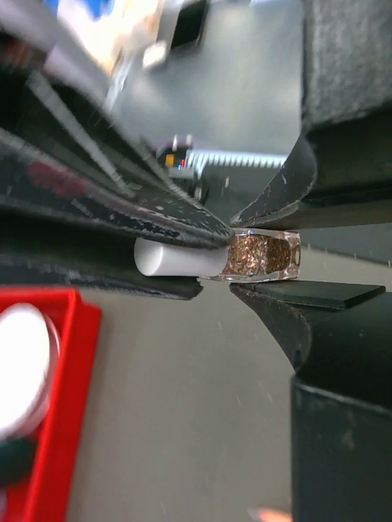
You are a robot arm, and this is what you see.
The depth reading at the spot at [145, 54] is 29 in.
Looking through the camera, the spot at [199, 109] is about 24 in away.
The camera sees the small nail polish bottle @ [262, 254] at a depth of 5 in.
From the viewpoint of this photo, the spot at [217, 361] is 17 in away.
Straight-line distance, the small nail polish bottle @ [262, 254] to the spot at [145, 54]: 31 in.
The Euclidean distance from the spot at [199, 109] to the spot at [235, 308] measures 15 in.
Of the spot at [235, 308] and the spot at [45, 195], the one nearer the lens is the spot at [45, 195].
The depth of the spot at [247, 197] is 19 in.
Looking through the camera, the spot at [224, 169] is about 21 in away.
